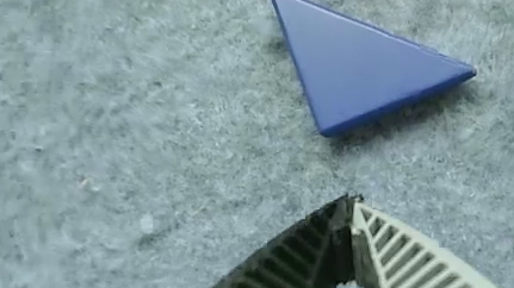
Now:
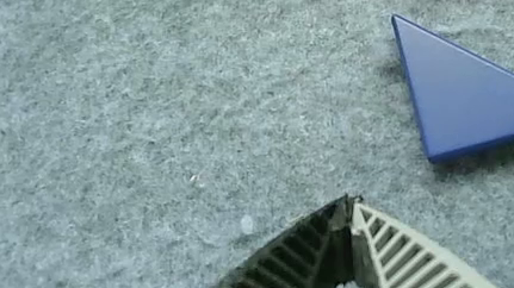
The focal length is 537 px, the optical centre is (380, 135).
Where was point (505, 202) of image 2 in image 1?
[403, 168]
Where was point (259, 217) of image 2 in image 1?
[160, 214]
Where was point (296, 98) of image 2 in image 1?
[184, 86]
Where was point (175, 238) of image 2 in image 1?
[76, 247]
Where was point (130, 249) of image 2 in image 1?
[30, 264]
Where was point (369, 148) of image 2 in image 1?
[264, 130]
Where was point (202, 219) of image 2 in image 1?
[101, 224]
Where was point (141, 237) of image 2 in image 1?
[40, 250]
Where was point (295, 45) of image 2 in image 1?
[176, 31]
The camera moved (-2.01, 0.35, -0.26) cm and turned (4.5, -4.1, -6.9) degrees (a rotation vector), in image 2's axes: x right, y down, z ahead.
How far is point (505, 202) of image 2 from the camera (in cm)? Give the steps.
Same point in image 1: (403, 168)
Lens distortion: small
Without the rotation = (403, 168) rotated by (-4.5, 4.1, 6.9) degrees = (435, 216)
Disparity in x = 435 − 505 = -70 px
Pixels from centre = 435 − 380 = 55 px
Depth = (focal length × move right − pixels from centre × move ahead) / disparity = (537 × (-2.01) − 55 × (-0.26)) / (-70) = (-1079.37 − (-14.3)) / (-70) = -1065.07 / (-70) = 15.2 cm
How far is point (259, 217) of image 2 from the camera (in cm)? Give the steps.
Same point in image 1: (160, 214)
Lens distortion: small
Without the rotation = (160, 214) rotated by (-4.5, 4.1, 6.9) degrees = (191, 230)
Disparity in x = 191 − 259 = -68 px
Pixels from centre = 191 − 380 = -189 px
Depth = (focal length × move right − pixels from centre × move ahead) / disparity = (537 × (-2.01) − (-189) × (-0.26)) / (-68) = (-1079.37 − 49.14) / (-68) = -1128.51 / (-68) = 16.6 cm
